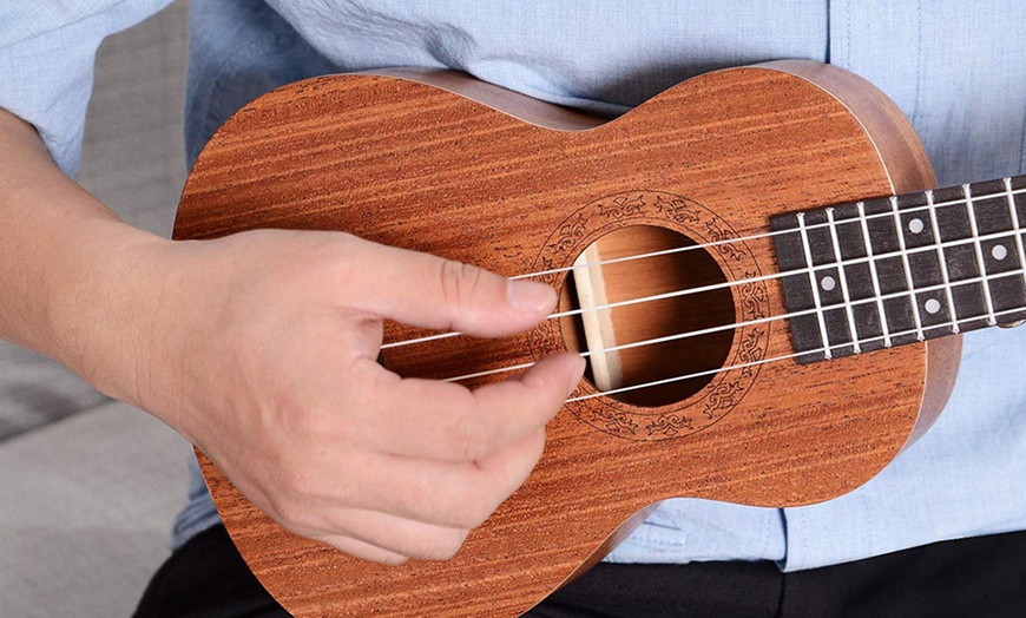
[request] How big is the fret wire at (x=814, y=284) along its longest side?
[reply] 0.046 meters
[request] What's the range from the camera to the fret wire at (x=814, y=284)?
[reply] 0.471 meters
